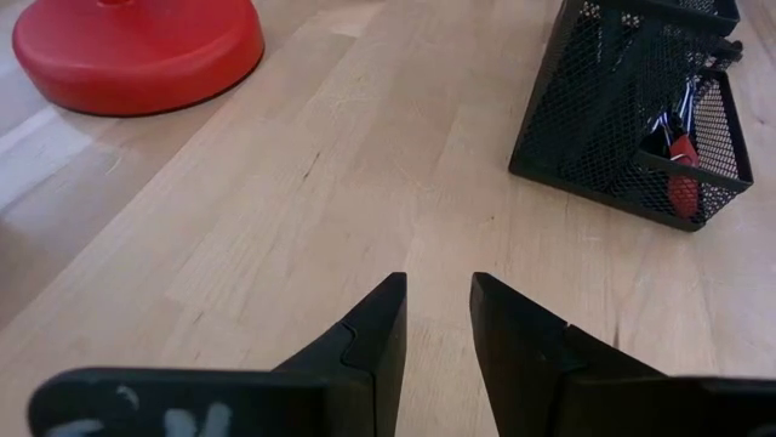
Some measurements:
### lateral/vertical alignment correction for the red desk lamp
16.5 cm left, 6.8 cm up

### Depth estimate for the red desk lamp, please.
22.4 cm

